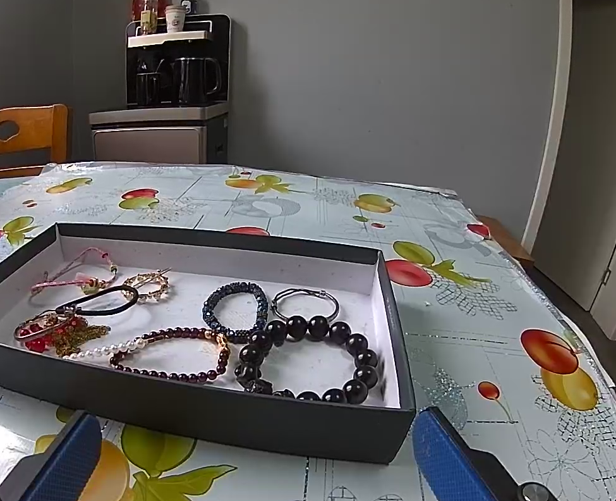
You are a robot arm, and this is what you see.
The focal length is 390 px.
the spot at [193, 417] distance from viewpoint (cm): 16
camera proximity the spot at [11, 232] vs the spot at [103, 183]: spot at [11, 232]
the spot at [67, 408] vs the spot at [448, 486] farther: spot at [67, 408]
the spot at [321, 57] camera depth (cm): 131
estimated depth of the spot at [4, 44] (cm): 87
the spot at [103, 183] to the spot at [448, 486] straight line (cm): 62
